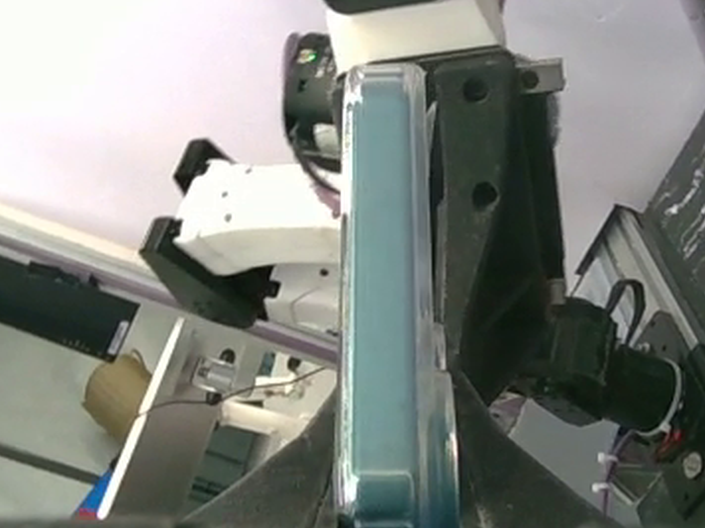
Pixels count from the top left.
Of the two, the phone case at (x=381, y=315) and the point at (x=688, y=125), which one is farther back?
=> the point at (x=688, y=125)
Range to the point at (x=20, y=475)? Use centimeters. A rough figure will do.
=> around 324 centimeters
nearer the camera? the point at (x=52, y=137) or the point at (x=300, y=192)
=> the point at (x=300, y=192)
What is the direct line distance between the point at (x=20, y=475) and the phone case at (x=381, y=315)? Use centimeters. A rough figure will do.
=> around 353 centimeters
Camera distance of the point at (x=123, y=200)? Use centimeters. A rough figure will do.
=> around 92 centimeters
How much is the distance from the point at (x=300, y=192) to the point at (x=202, y=12)? Use centimeters. A rough figure will do.
=> around 42 centimeters
Range to the point at (x=302, y=80)? Use centimeters. A rough figure will do.
=> around 35 centimeters
